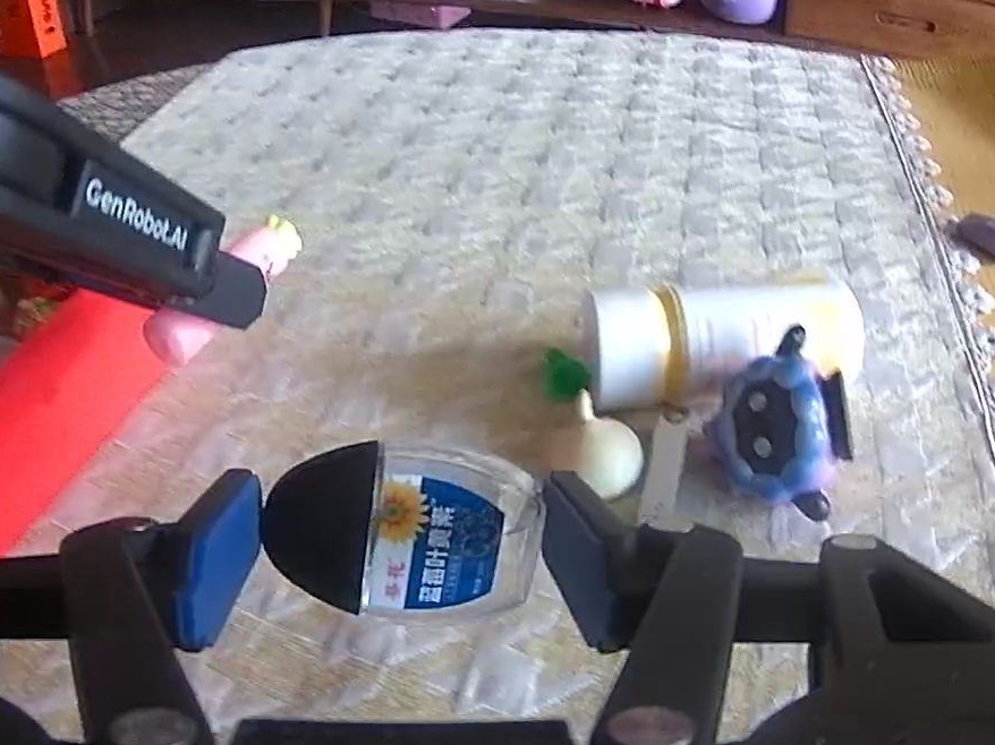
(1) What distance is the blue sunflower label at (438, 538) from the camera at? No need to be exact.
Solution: 13 centimetres
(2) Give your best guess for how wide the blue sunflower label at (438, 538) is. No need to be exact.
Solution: 2 centimetres
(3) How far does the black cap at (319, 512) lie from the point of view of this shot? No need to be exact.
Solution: 13 centimetres
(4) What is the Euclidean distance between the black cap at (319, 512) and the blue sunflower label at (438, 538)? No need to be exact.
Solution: 2 centimetres
